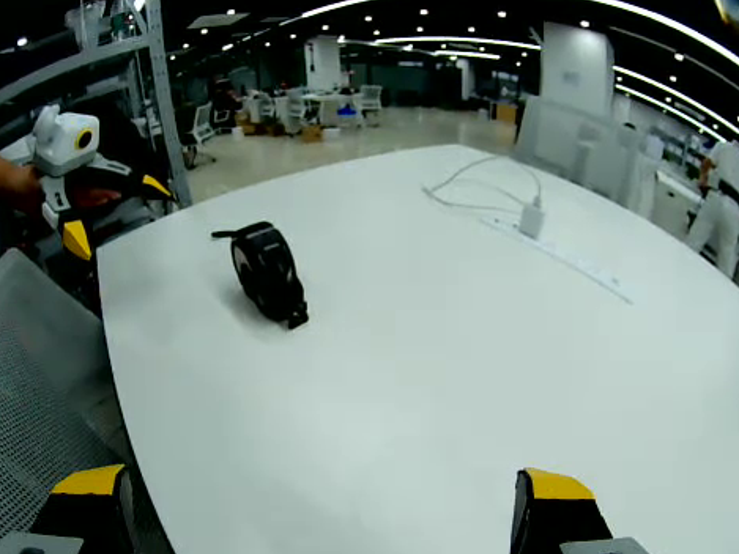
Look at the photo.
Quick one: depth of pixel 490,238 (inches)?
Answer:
19.8 in.
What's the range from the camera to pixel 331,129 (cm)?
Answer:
Looks like 392.3 cm.
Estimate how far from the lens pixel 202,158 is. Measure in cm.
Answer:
Approximately 346.3 cm.
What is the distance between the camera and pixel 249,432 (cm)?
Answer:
Depth: 22.0 cm.
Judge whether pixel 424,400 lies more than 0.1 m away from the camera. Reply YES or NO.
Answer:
YES
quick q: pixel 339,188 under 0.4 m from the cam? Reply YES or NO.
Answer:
NO
